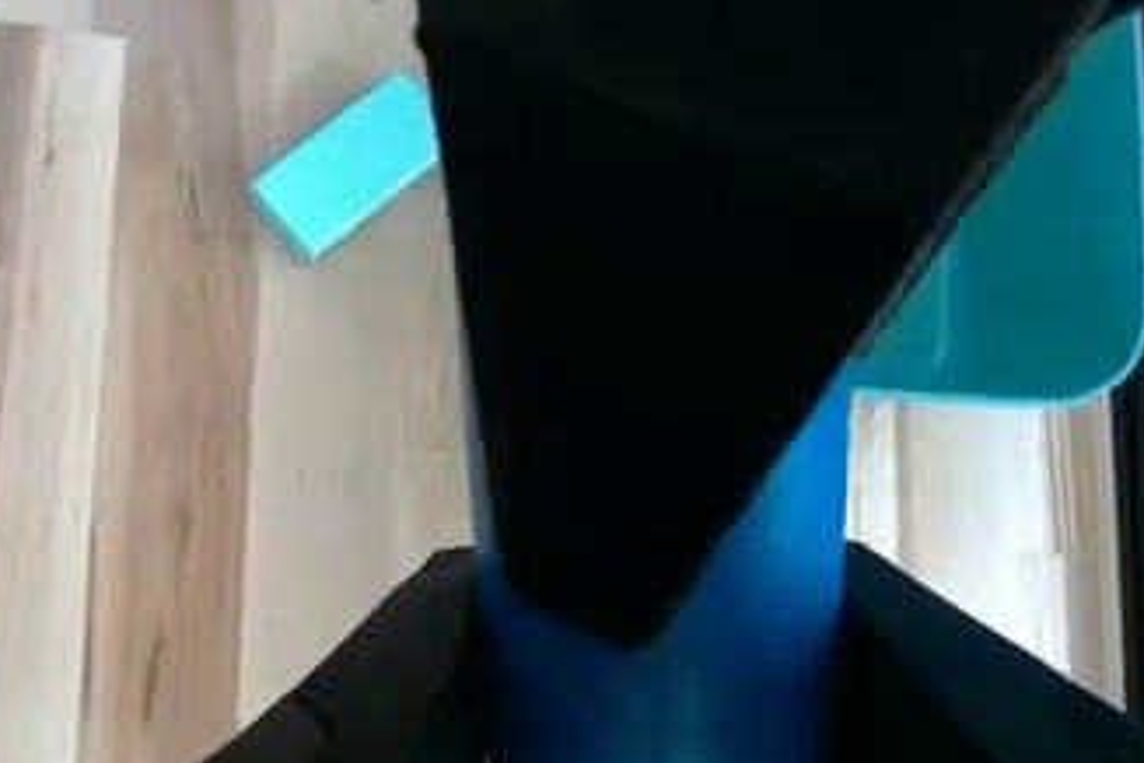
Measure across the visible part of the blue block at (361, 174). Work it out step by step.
Physical span ≈ 3.0 cm
Opposite edges: (324, 126), (384, 203)
Span in the image = sqrt((384 - 324)^2 + (203 - 126)^2) = 98 px
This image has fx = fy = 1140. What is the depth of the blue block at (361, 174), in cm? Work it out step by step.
Distance from the camera = focal length * physical span / span in the image = 1140 * 3.0 / 98 = 34.9 cm
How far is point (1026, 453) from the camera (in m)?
0.422
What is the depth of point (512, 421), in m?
0.063
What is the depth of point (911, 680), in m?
0.077
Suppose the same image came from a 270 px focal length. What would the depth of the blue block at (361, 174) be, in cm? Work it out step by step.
Distance from the camera = focal length * physical span / span in the image = 270 * 3.0 / 98 = 8.3 cm
